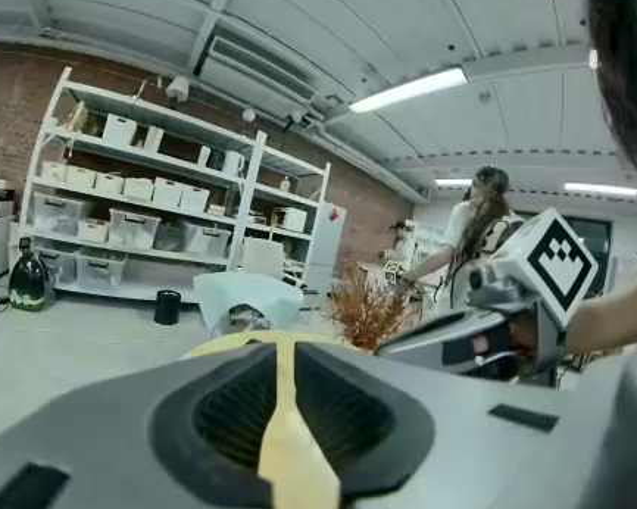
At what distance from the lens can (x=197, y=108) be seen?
2.033 meters

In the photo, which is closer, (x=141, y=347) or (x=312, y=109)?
(x=141, y=347)

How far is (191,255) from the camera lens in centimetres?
181.6

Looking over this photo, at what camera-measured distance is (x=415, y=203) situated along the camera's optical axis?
17.457 ft

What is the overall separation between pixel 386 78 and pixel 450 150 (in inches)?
74.34

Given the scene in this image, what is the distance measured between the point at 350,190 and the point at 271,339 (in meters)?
3.738

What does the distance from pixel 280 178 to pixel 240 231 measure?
120.6 cm

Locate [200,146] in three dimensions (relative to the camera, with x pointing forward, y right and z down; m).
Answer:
(2.126, -1.325, -1.235)

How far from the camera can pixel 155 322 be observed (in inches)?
60.23

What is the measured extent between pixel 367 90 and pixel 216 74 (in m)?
1.744

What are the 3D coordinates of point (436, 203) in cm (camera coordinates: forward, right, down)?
(493.6, 279.5, -114.5)

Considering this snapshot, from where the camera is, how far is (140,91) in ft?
4.060

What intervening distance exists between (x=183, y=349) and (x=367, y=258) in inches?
151.21

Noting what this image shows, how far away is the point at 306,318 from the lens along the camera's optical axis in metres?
2.772

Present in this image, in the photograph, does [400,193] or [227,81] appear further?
[400,193]

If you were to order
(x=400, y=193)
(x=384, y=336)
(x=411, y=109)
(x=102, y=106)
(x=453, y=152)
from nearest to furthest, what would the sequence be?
(x=384, y=336)
(x=102, y=106)
(x=411, y=109)
(x=453, y=152)
(x=400, y=193)

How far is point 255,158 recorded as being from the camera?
2020 millimetres

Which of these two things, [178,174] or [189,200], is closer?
[189,200]

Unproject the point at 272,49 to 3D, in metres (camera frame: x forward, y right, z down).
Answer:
(1.688, -0.400, -2.092)

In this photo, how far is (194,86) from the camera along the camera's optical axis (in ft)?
6.129

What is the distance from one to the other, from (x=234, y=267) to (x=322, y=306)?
62.79 inches

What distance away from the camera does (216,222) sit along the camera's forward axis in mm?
2013

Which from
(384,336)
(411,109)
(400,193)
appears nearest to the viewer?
(384,336)
